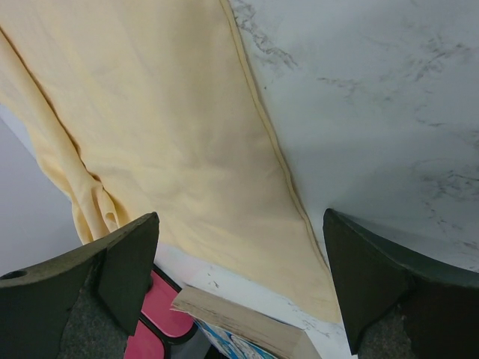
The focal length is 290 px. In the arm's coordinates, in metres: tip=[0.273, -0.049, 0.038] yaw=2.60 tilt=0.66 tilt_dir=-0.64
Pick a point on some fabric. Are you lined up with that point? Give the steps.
Fabric: at (133, 95)
Spot straight below the gripper: (269, 186)
Gap right in the image ≈ -0.107 m
Gap up in the image ≈ 0.021 m
Image right, in the arm's axes = (cos(yaw), sin(yaw)) = (cos(2.60), sin(2.60)) = (-0.857, 0.516)
Image up, in the arm's axes = (-sin(yaw), cos(yaw)) = (-0.516, -0.857)
Move = gap right × image right + gap up × image up = -0.107 × (-0.857, 0.516) + 0.021 × (-0.516, -0.857) = (0.081, -0.073) m
Goal = tip + move = (0.273, -0.049) + (0.081, -0.073) = (0.354, -0.122) m
Distance to move = √(0.081² + (-0.073)²) = 0.109 m
Lined up (within 0.02 m)? 0.109 ≥ 0.02, so no
